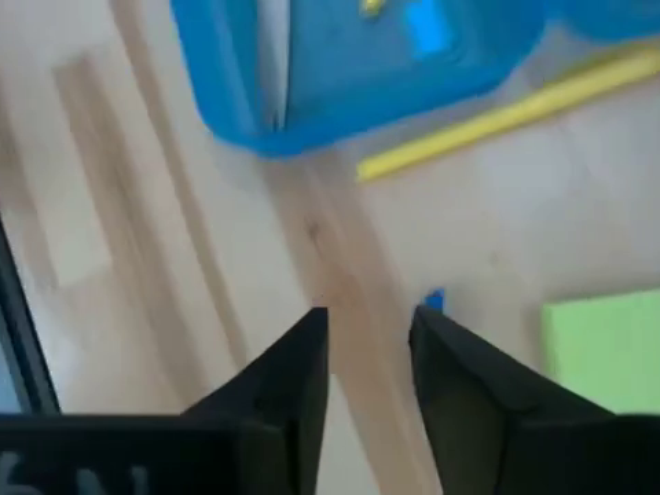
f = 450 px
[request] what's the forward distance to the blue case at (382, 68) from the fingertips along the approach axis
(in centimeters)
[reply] 12.0 cm from the fingertips.
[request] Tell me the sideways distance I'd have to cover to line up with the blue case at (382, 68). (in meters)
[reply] Should be 0.015 m right.
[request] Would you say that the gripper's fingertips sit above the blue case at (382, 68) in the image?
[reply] No.
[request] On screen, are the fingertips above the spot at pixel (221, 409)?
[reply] Yes.
